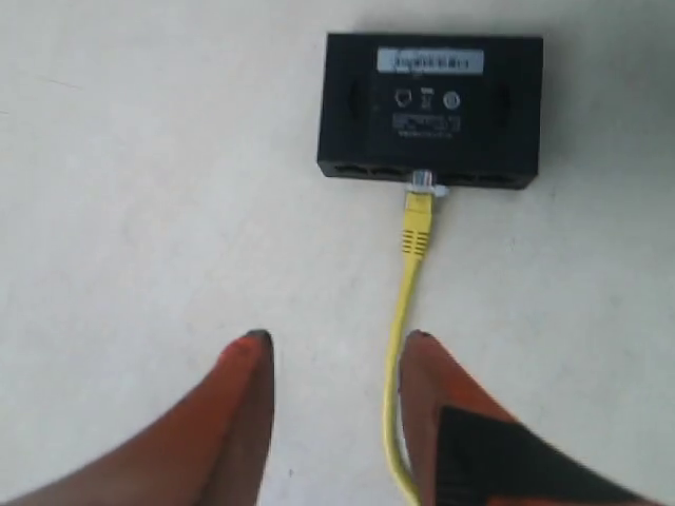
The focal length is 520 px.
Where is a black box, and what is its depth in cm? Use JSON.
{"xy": [441, 104], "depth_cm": 19.6}
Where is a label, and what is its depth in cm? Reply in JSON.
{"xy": [394, 60], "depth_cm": 20.0}
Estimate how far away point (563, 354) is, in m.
0.20
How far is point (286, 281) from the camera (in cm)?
21.7
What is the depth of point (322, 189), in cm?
22.1
